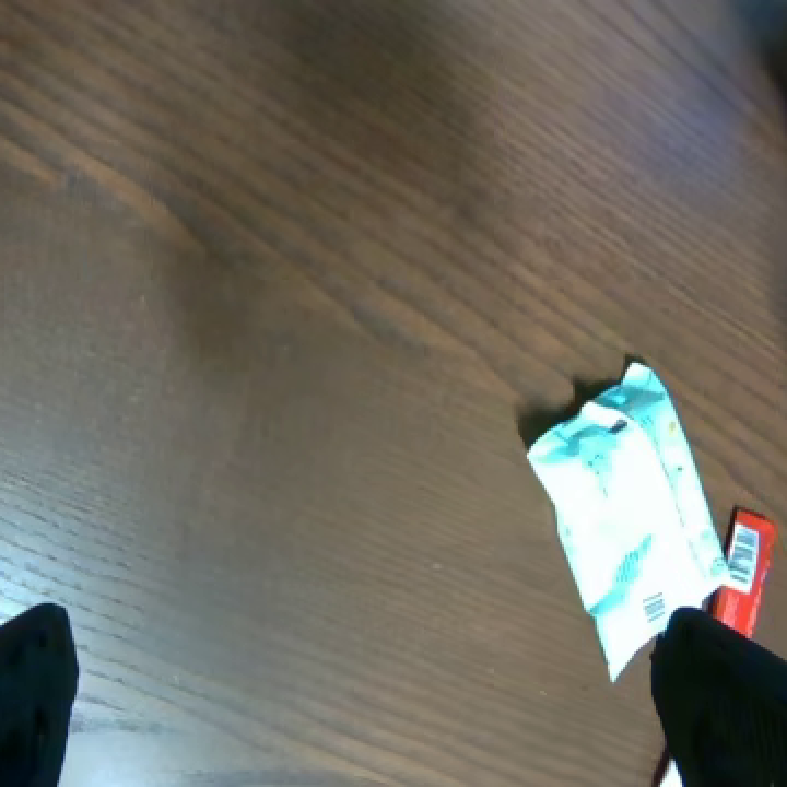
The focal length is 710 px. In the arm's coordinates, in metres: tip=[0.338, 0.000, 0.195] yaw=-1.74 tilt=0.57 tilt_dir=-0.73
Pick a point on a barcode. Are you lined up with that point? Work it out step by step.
Barcode: at (744, 536)
Spot straight below the gripper: (188, 484)
Gap right in the image ≈ 0.290 m
Gap up in the image ≈ -0.034 m
Image right, in the arm's axes = (cos(yaw), sin(yaw)) = (cos(-1.74), sin(-1.74)) = (-0.168, -0.986)
Image up, in the arm's axes = (-sin(yaw), cos(yaw)) = (0.986, -0.168)
Move = gap right · image right + gap up · image up = 0.290 · (-0.168, -0.986) + (-0.034) · (0.986, -0.168) = (-0.082, -0.280) m
Goal = tip + move = (0.338, 0.000) + (-0.082, -0.280) = (0.256, -0.280) m
Distance to move = √((-0.082)² + (-0.280)²) = 0.292 m
Lined up (within 0.02 m)? 0.292 ≥ 0.02, so no
